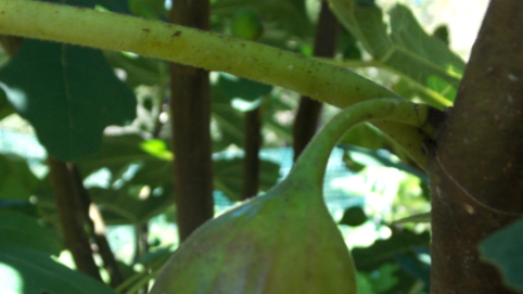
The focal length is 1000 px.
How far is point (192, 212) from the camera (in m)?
0.43
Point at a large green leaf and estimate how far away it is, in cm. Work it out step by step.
Location: (66, 96)
Edge pixels: (12, 59), (125, 124)
Size in pixels = sqrt((125 - 12)**2 + (124 - 59)**2) = 130 px
Actual size ~ 5.8 cm
Depth = focal length * actual size / size in pixels = 1000 * 5.8 / 130 = 44.6 cm
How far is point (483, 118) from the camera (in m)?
0.21
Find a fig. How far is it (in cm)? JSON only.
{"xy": [265, 284], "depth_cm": 19.4}
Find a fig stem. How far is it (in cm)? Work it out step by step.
Location: (345, 124)
Edge pixels: (288, 177), (425, 104)
Size in pixels = sqrt((425 - 288)**2 + (177 - 104)**2) = 155 px
Actual size ~ 3.3 cm
Depth = focal length * actual size / size in pixels = 1000 * 3.3 / 155 = 21.3 cm
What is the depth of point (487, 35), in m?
0.21
